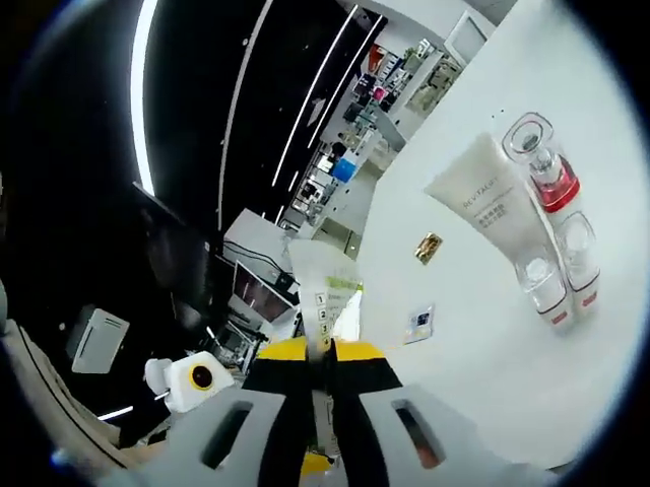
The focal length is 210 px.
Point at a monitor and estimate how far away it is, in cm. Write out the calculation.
Pixel: (251, 289)
Endpoints: (235, 275), (281, 314)
Size in pixels = sqrt((281 - 235)^2 + (314 - 275)^2) = 60 px
Physical size: about 21.5 cm
Distance = focal length * physical size / size in pixels = 210 * 21.5 / 60 = 75.2 cm
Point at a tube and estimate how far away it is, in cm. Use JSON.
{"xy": [479, 187], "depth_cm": 10.1}
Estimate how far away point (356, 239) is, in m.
3.546
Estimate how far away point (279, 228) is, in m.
4.684
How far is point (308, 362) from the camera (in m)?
0.087
